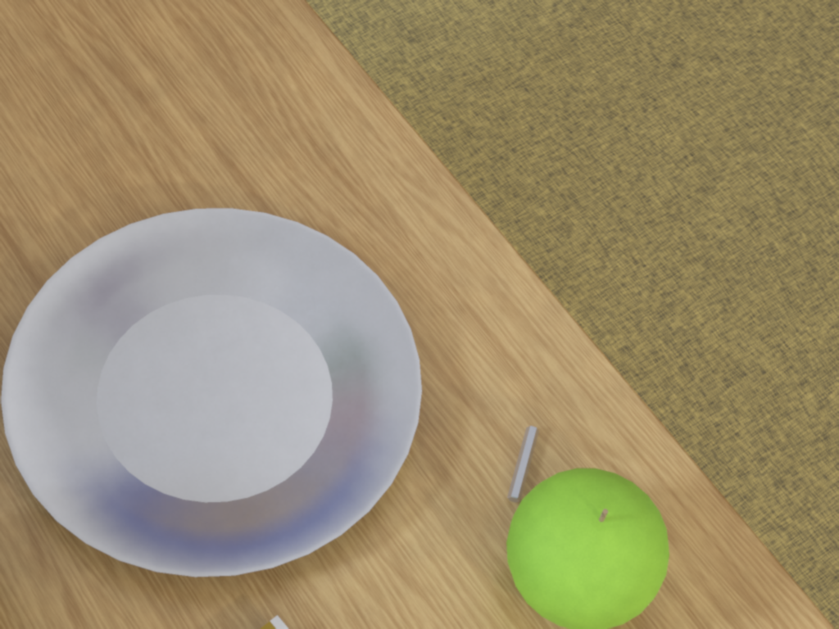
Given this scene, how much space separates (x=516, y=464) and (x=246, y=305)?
17.3 centimetres

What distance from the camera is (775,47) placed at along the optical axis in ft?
5.925

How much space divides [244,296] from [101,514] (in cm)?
15.2

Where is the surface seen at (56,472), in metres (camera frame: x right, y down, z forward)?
(-0.183, 0.080, 0.760)

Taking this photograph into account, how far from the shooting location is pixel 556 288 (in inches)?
63.20

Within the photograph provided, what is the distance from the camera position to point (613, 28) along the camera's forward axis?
180.0 cm

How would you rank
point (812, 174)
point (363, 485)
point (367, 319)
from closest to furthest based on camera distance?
point (363, 485) → point (367, 319) → point (812, 174)

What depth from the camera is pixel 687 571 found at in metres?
0.779

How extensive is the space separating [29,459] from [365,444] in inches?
6.71

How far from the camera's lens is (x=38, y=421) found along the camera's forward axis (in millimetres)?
774

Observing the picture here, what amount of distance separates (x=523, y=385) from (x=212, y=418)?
170 millimetres

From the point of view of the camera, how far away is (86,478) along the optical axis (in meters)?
0.764

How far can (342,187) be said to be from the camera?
884mm

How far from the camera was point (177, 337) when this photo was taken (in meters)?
0.819

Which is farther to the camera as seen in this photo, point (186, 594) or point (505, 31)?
point (505, 31)

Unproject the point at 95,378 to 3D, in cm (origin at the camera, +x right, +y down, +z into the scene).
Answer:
(-17.2, 3.4, 80.1)

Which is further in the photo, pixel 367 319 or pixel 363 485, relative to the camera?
pixel 367 319
